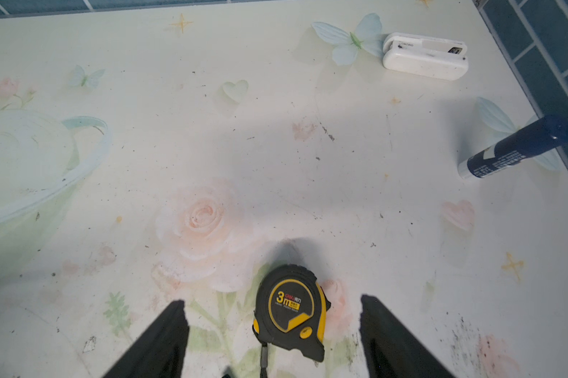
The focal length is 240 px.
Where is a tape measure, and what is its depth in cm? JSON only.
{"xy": [291, 305], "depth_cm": 20.6}
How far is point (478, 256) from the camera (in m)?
0.259
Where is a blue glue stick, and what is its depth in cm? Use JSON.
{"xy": [549, 132], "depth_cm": 20.5}
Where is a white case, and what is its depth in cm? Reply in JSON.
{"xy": [426, 56], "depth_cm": 31.6}
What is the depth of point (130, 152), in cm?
28.6
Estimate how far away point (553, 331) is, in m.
0.237
